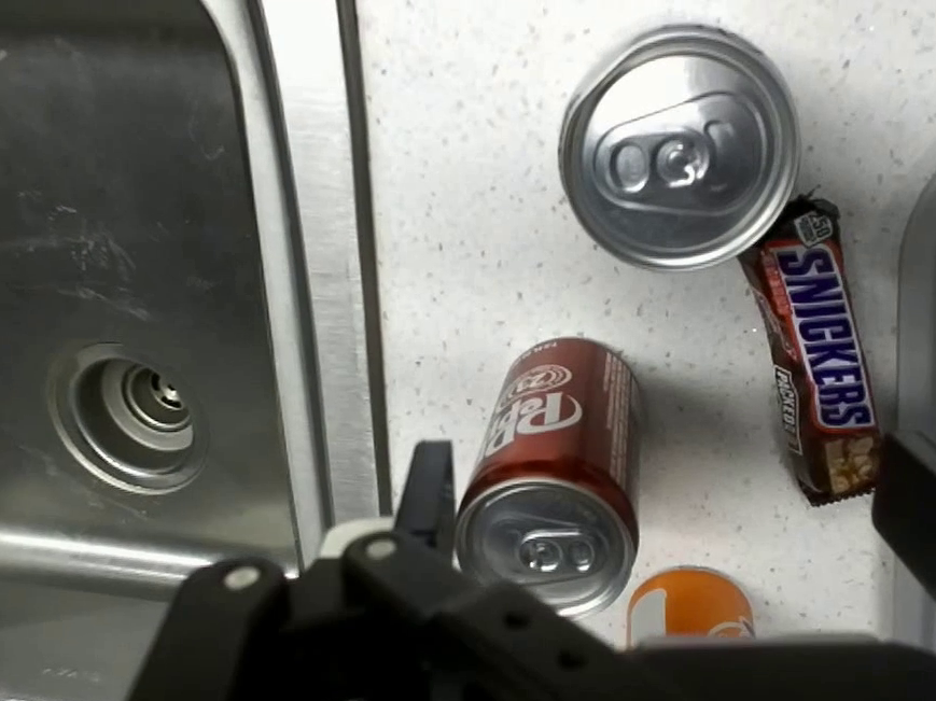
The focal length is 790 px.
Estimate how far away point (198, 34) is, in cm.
41.1
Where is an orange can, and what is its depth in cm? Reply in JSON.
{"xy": [689, 601], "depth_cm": 34.4}
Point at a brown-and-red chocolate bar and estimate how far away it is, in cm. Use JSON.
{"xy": [795, 262], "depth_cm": 26.6}
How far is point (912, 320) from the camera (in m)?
0.278
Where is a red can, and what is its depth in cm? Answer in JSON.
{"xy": [546, 534], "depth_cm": 23.4}
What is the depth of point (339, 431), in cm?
35.2
